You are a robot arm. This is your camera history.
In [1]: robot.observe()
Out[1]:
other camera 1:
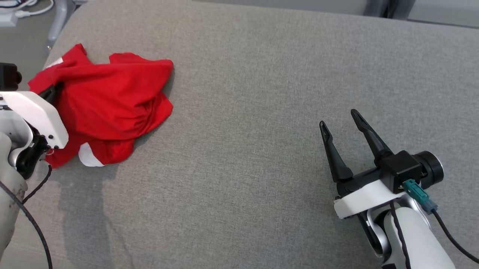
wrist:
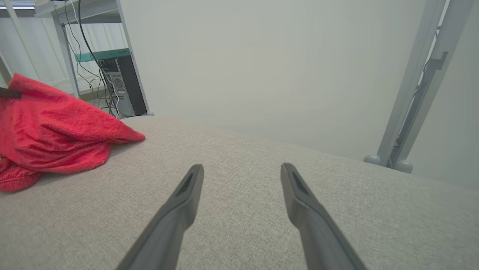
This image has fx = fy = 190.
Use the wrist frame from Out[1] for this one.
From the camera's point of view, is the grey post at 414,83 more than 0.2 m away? yep
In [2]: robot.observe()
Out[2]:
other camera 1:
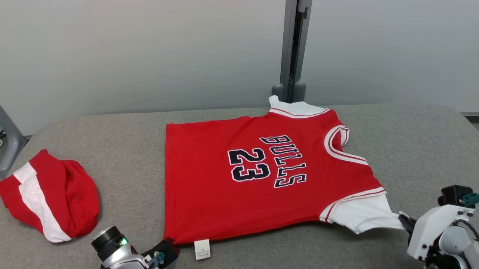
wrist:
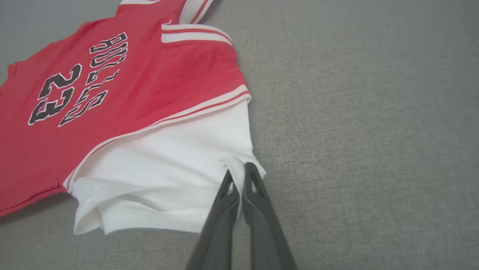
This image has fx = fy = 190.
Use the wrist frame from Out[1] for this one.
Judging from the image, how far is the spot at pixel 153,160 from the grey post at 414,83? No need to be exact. approximately 0.55 m
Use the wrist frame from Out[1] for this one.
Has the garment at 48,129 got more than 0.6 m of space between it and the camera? nope
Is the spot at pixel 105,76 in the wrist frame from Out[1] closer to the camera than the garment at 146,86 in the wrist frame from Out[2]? nope
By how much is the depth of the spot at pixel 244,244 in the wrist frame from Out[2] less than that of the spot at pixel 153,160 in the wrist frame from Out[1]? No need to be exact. 0.16 m
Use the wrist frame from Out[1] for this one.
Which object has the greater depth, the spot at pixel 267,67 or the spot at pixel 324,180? the spot at pixel 267,67
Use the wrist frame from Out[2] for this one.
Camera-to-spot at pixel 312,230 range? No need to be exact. approximately 0.12 m
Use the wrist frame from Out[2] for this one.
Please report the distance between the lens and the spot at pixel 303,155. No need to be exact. approximately 0.14 m
